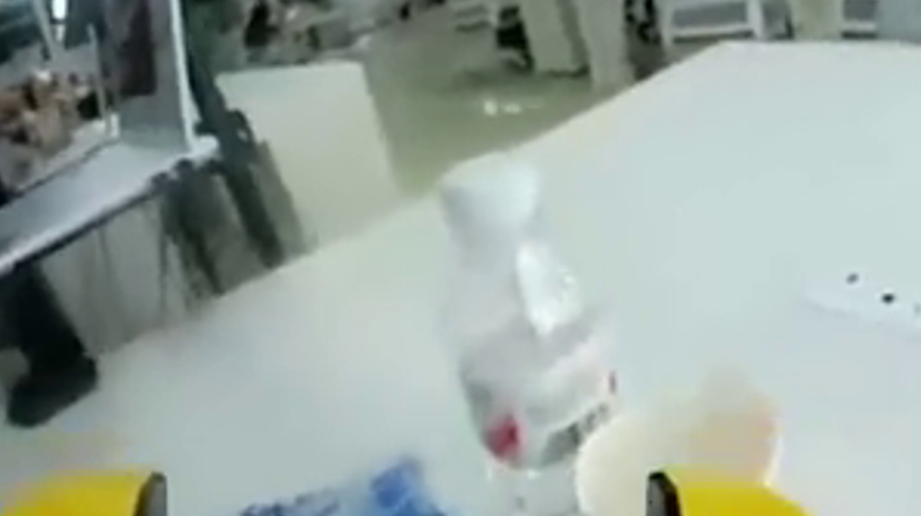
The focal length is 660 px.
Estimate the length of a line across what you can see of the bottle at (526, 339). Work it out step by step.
Physical span ≈ 5.2 cm
Opposite edges: (458, 359), (597, 319)
Apparent span = √((597 − 458)² + (359 − 319)²) = 145 px
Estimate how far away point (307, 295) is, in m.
0.591
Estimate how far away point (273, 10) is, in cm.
500.7
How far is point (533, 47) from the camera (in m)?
4.531
